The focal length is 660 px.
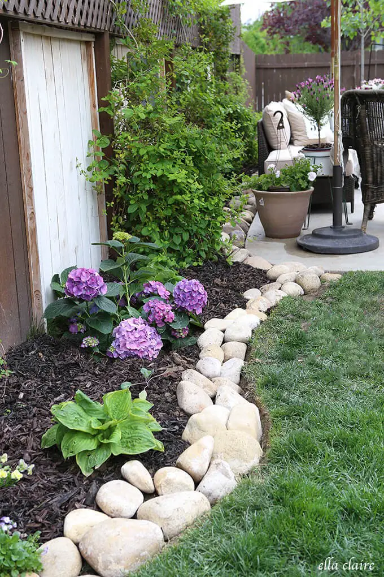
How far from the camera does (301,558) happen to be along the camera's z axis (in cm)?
197

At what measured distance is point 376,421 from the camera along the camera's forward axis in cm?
263

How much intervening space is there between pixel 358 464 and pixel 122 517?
856 millimetres

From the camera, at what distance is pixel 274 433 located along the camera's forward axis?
264 centimetres

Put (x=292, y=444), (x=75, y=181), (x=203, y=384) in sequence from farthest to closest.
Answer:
(x=75, y=181) → (x=203, y=384) → (x=292, y=444)

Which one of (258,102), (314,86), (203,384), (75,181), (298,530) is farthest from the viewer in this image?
(258,102)

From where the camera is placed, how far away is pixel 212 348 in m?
3.46

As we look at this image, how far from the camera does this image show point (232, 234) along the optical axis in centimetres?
549

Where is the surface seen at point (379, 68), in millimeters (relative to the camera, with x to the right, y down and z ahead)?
(3904, -4576, 13719)

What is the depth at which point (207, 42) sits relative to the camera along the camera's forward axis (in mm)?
8297

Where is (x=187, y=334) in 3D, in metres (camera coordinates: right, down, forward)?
(-0.02, 0.25, 3.65)

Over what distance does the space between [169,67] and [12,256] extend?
151 inches

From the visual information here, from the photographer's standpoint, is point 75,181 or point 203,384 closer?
point 203,384

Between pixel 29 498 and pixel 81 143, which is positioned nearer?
pixel 29 498

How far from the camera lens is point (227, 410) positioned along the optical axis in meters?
2.85

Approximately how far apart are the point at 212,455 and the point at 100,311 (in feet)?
3.70

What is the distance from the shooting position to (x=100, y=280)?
327cm

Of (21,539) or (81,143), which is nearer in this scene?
(21,539)

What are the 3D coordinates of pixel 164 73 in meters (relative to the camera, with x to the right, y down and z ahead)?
(-0.27, -2.09, 6.40)

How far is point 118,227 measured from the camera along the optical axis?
4598mm

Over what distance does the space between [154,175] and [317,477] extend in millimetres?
2700

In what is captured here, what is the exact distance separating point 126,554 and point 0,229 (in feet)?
5.82

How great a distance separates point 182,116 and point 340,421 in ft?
9.58
